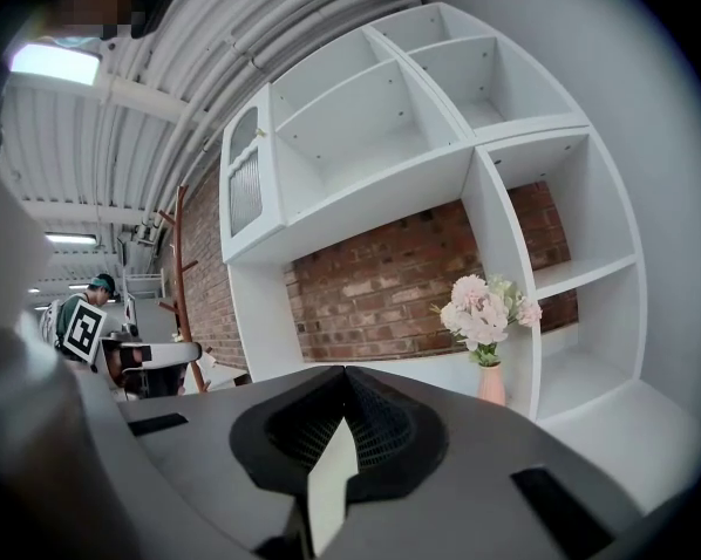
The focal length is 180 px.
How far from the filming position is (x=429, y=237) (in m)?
0.544

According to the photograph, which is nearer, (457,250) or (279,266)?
(457,250)

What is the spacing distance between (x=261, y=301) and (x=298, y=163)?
1.606 feet

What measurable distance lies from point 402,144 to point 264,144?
43.0cm

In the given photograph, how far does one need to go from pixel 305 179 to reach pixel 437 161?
0.401 metres

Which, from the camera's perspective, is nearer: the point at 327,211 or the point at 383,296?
the point at 327,211

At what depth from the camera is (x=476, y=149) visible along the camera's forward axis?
0.220m

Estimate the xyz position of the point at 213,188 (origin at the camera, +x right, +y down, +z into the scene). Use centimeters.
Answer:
(-117.4, -80.2, 120.1)

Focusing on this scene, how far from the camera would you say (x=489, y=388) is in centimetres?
25.5

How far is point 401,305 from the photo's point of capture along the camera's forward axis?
1.942 feet

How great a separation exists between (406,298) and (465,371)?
293 millimetres

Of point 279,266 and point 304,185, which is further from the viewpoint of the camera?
point 279,266

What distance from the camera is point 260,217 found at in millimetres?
410

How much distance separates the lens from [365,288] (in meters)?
0.647

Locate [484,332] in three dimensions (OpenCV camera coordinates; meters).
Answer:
(0.179, 0.069, 0.201)

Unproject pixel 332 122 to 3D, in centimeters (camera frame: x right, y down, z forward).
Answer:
(-5.1, -47.8, 43.3)

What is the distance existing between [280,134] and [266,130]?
0.147ft

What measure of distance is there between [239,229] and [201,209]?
1.493m

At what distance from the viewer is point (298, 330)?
80.0 cm

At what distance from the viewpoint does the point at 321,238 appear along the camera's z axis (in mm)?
533

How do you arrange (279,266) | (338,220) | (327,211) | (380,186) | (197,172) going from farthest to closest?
1. (197,172)
2. (279,266)
3. (338,220)
4. (327,211)
5. (380,186)

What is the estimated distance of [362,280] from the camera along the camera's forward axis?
25.59 inches

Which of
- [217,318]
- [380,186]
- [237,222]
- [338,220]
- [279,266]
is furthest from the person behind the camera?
[217,318]
